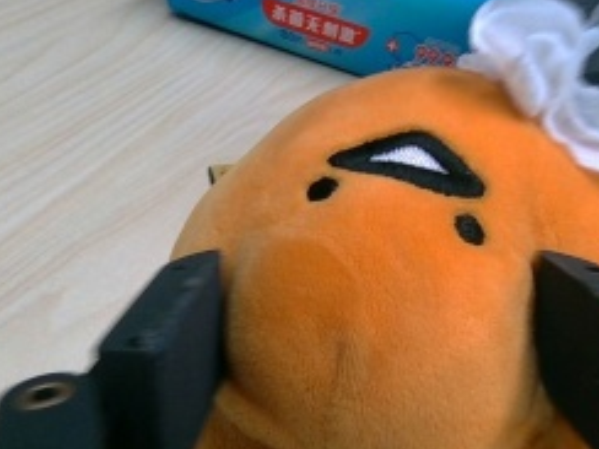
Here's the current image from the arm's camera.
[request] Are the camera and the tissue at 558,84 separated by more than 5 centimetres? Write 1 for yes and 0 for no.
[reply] 1
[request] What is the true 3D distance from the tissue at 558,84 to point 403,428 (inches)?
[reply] approximately 3 inches
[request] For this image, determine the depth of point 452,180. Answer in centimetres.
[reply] approximately 9 centimetres
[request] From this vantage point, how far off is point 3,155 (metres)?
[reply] approximately 0.23 metres
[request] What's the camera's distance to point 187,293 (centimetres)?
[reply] approximately 8 centimetres
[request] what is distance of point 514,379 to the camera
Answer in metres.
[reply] approximately 0.08 metres
